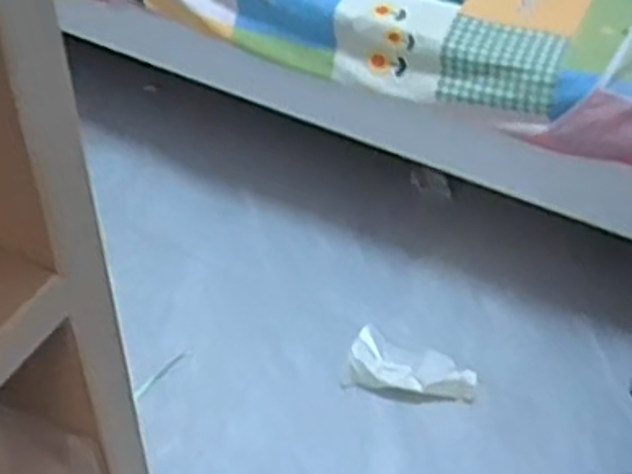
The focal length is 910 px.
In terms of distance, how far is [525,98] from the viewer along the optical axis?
5.384 feet

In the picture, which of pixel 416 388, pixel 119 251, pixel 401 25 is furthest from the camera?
pixel 119 251

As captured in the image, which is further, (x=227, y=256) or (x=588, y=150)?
(x=227, y=256)

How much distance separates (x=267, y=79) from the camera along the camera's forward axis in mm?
2127

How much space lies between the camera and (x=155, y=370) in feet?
5.78

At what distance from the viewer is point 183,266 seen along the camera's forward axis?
1.95m

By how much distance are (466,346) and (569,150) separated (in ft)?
1.55

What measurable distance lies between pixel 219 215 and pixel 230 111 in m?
0.37

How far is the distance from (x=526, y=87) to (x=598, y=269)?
50.7 cm

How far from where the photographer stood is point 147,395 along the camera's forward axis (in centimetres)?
172.4

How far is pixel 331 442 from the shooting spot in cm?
171.3

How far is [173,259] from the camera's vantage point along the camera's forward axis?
1.95 m

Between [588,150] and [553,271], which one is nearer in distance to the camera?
[588,150]

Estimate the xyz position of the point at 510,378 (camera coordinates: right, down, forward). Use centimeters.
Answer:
(39.7, 28.9, 186.4)

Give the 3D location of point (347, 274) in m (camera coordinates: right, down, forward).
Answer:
(0.068, 0.079, 1.948)

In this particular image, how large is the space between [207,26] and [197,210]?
41.4cm

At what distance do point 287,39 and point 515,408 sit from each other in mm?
830

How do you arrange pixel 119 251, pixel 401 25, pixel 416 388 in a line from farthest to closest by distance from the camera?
pixel 119 251 > pixel 416 388 > pixel 401 25

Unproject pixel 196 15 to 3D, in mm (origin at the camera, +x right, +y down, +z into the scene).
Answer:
(-235, -435, 1785)

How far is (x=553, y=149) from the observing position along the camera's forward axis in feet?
5.62

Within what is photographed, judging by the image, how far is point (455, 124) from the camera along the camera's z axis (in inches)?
73.59

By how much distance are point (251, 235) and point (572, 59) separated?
0.77m
